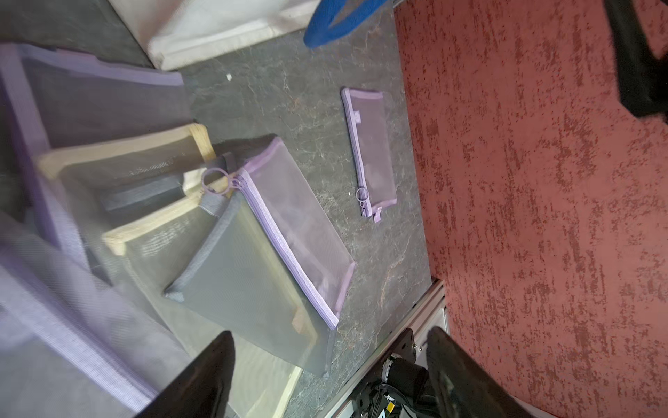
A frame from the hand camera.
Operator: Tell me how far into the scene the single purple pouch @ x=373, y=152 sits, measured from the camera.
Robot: 45.0 cm
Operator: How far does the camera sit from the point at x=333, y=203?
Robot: 37.7 cm
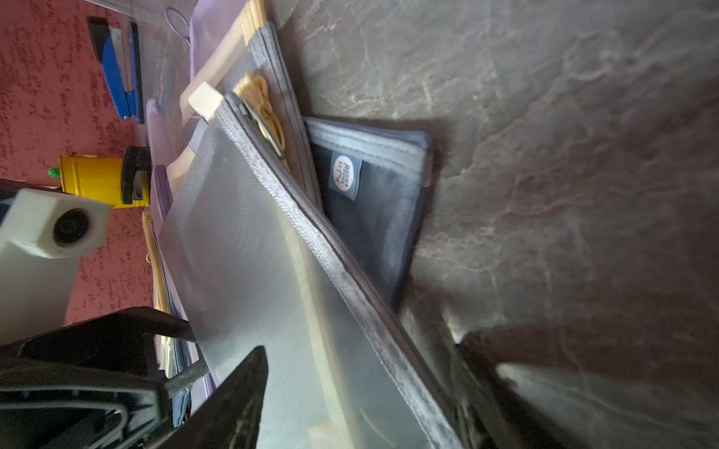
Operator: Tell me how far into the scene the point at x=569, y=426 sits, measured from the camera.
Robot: 7.3 cm
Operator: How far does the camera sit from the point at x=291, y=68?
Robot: 14.7 cm
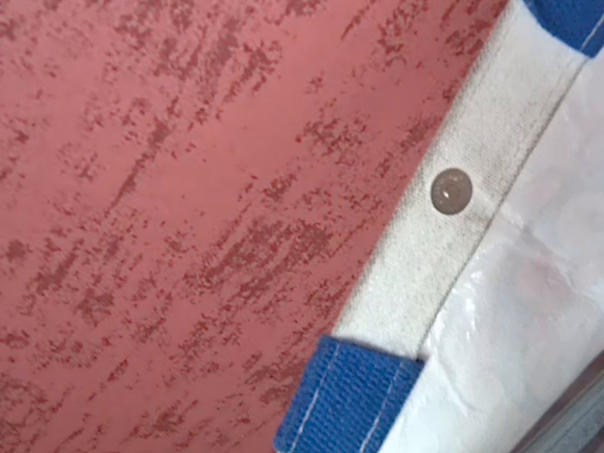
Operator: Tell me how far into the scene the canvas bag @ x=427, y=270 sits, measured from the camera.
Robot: 17.8 cm
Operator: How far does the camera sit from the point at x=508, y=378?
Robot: 19.4 cm
